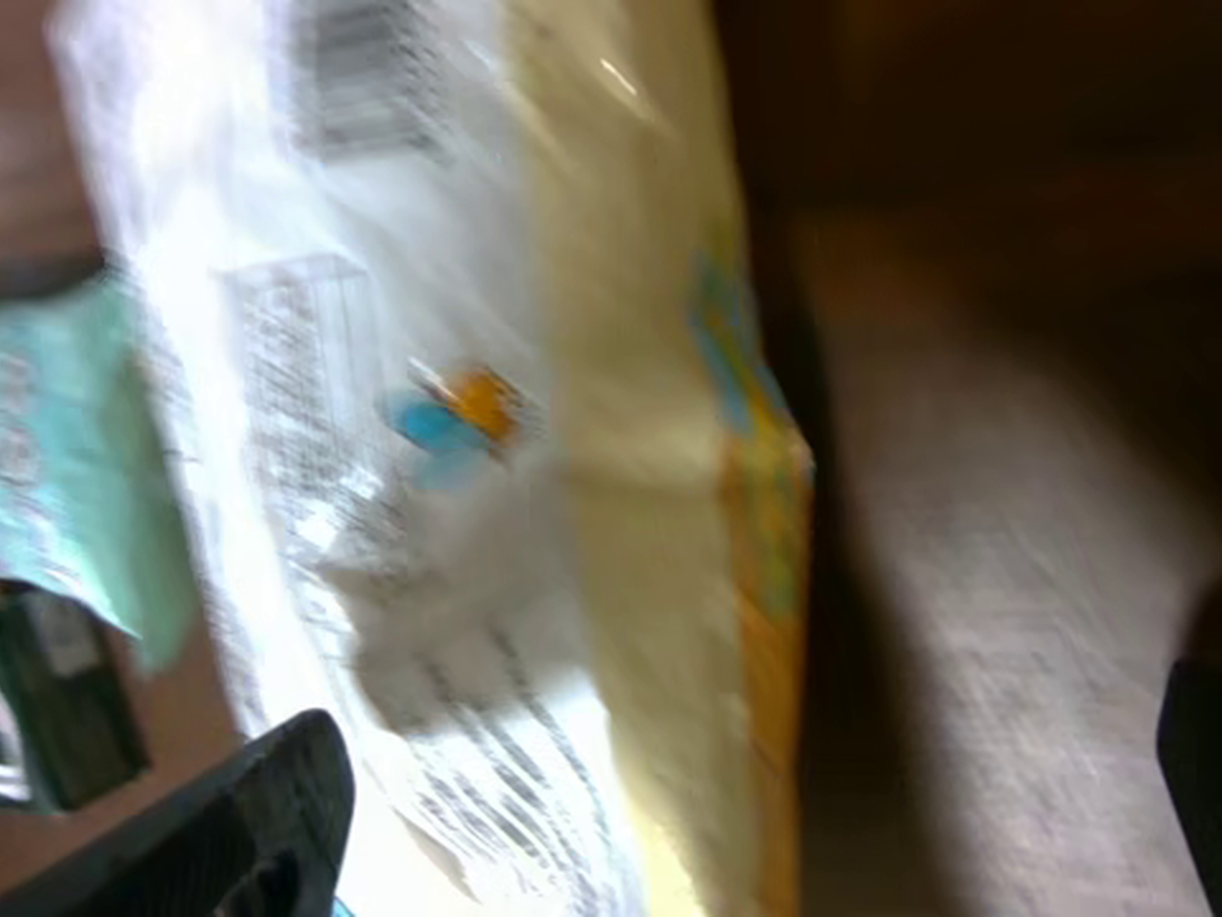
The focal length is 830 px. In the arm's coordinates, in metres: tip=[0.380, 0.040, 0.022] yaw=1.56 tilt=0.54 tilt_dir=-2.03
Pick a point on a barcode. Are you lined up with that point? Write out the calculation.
Barcode: pixel (367, 85)
Going straight down, the gripper lands at: (731, 751)
Offset right in the picture ≈ -0.045 m
Offset up in the picture ≈ 0.077 m
Picture right, in the arm's axes = (cos(yaw), sin(yaw)) = (cos(1.56), sin(1.56)) = (0.011, 1.000)
Picture up, in the arm's axes = (-sin(yaw), cos(yaw)) = (-1.000, 0.011)
Move = offset right · picture right + offset up · picture up = -0.045 · (0.011, 1.000) + 0.077 · (-1.000, 0.011) = (-0.077, -0.044) m
New position = tip + move = (0.380, 0.040) + (-0.077, -0.044) = (0.303, -0.004) m
Length of the move = √((-0.077)² + (-0.044)²) = 0.089 m
Lined up (within 0.02 m)? 0.089 ≥ 0.02, so no
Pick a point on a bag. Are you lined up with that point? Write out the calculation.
Bag: pixel (413, 179)
Going straight down, the gripper lands at: (731, 751)
Offset right in the picture ≈ -0.039 m
Offset up in the picture ≈ 0.066 m
Picture right, in the arm's axes = (cos(yaw), sin(yaw)) = (cos(1.56), sin(1.56)) = (0.011, 1.000)
Picture up, in the arm's axes = (-sin(yaw), cos(yaw)) = (-1.000, 0.011)
Move = offset right · picture right + offset up · picture up = -0.039 · (0.011, 1.000) + 0.066 · (-1.000, 0.011) = (-0.066, -0.038) m
New position = tip + move = (0.380, 0.040) + (-0.066, -0.038) = (0.314, 0.002) m
Length of the move = √((-0.066)² + (-0.038)²) = 0.076 m
Lined up (within 0.02 m)? 0.076 ≥ 0.02, so no
